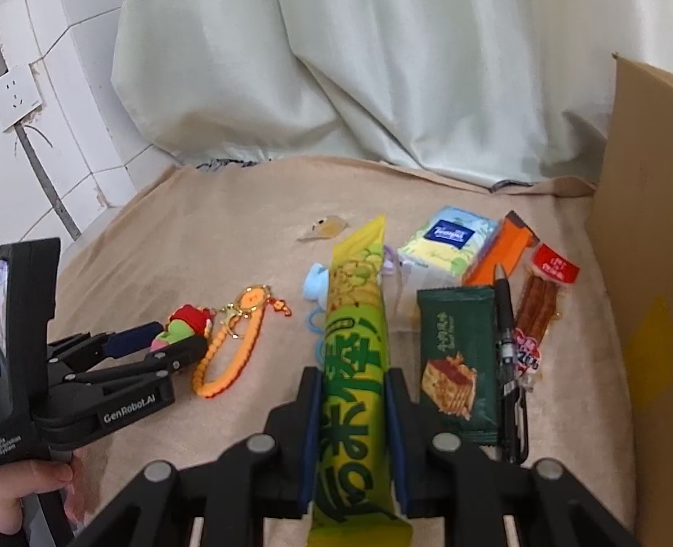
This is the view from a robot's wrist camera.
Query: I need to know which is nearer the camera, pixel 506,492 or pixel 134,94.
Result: pixel 506,492
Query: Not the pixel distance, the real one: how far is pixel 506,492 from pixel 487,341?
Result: approx. 13.4 cm
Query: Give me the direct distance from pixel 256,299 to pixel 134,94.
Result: approx. 33.4 cm
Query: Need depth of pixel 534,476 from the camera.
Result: approx. 5.9 cm
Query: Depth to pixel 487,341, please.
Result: approx. 18.5 cm
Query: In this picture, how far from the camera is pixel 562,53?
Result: approx. 22.1 cm
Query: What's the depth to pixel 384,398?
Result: approx. 10.8 cm
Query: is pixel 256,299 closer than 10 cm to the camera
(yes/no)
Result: no
